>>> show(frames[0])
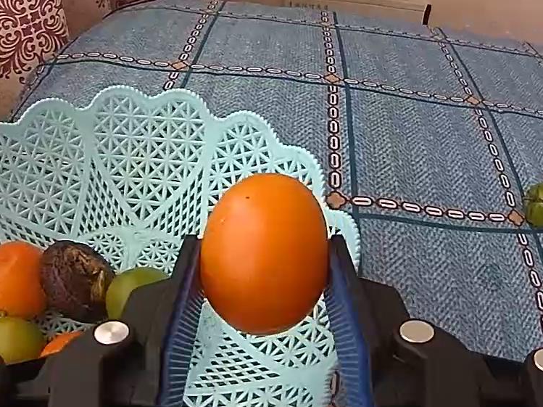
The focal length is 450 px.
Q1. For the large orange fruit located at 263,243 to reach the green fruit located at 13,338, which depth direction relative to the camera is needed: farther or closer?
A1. Farther

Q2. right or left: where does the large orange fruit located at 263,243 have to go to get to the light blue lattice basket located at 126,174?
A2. Left

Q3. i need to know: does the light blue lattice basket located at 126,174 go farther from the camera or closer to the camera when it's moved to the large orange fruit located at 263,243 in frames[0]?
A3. Closer

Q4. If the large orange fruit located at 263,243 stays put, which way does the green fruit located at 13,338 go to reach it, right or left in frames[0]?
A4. Right

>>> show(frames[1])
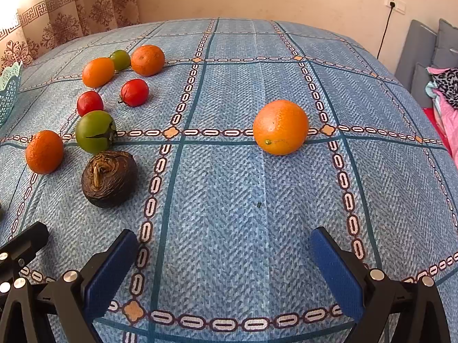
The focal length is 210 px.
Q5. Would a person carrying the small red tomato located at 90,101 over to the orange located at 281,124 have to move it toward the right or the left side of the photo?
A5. Right

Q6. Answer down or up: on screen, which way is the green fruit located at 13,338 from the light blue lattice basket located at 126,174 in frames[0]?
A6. Down

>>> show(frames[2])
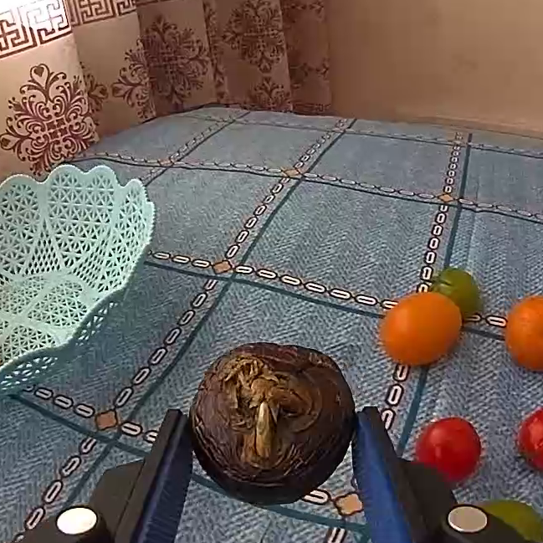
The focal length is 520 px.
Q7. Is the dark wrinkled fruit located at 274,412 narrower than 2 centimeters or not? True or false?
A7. False

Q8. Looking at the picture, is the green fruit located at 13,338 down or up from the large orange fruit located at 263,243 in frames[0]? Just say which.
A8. Down

